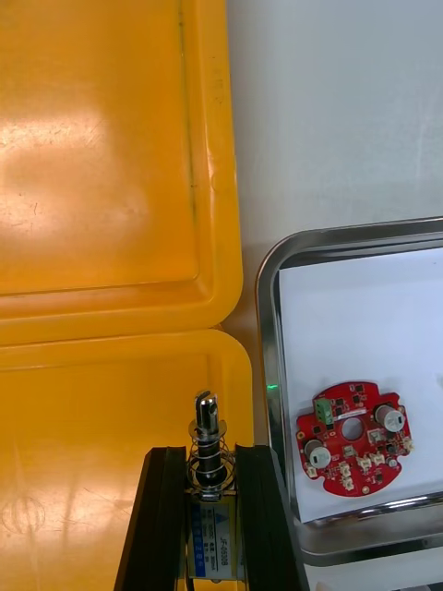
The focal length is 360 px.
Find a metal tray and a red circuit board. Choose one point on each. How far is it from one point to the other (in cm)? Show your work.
Metal tray: pixel (401, 526), depth ≈ 29.0 cm
Red circuit board: pixel (373, 460), depth ≈ 28.2 cm
Offset across the image ≈ 6.4 cm
Depth offset = 29.0 - 28.2 = 0.8 cm
Total distance = sqrt(offset across the image^2 + depth offset^2) = sqrt(6.4^2 + 0.8^2) = 6.4 cm
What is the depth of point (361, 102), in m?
0.261
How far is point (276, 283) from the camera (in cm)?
26.5
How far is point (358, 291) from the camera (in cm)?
27.7
